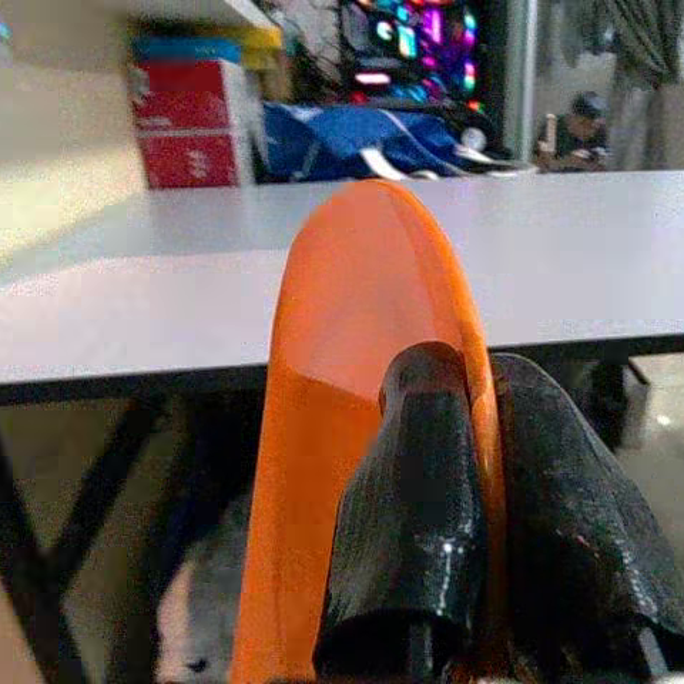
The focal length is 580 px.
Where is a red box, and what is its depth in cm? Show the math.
Pixel: (181, 160)
Edge pixels: (144, 162), (249, 156)
Size in pixels = sqrt((249 - 144)**2 + (162 - 156)**2) = 105 px
True size ~ 16.8 cm
Depth = focal length * true size / size in pixels = 580 * 16.8 / 105 = 92.8 cm
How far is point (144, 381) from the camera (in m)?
0.318
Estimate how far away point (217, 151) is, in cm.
94.6
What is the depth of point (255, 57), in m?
1.077
